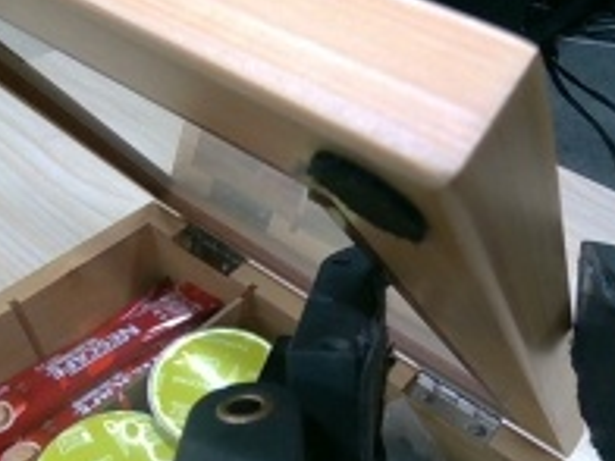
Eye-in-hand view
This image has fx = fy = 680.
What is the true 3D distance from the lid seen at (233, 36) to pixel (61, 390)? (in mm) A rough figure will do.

259 millimetres

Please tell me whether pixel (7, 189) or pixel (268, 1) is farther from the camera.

Pixel (7, 189)

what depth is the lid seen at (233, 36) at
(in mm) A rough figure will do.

64 millimetres

